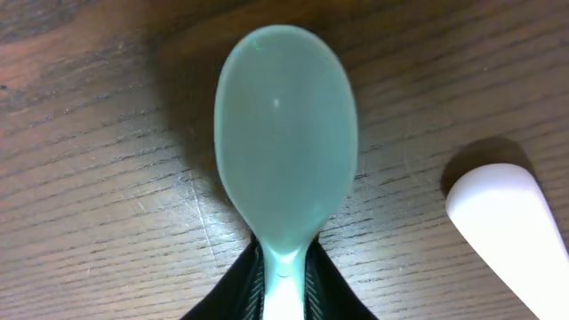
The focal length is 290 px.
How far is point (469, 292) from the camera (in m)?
0.104
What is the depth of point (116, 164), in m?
0.078
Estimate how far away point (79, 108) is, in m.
0.070
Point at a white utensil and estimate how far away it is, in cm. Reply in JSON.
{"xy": [498, 213], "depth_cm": 7.3}
